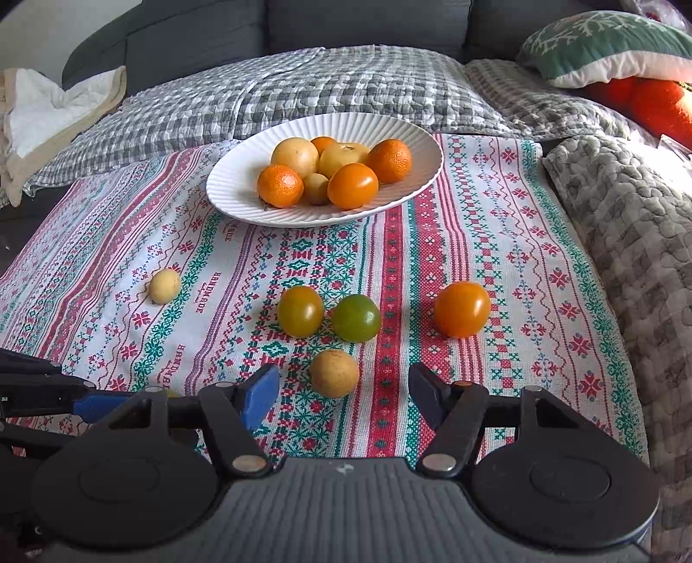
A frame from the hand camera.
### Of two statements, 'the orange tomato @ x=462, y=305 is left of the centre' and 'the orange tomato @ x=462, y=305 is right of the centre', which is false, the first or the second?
The first.

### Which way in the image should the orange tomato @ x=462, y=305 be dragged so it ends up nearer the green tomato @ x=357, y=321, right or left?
Left.

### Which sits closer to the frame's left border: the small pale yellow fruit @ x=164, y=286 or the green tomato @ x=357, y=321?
The small pale yellow fruit.

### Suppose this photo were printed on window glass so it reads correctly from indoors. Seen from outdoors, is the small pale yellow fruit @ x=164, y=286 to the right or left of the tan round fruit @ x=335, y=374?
Right.

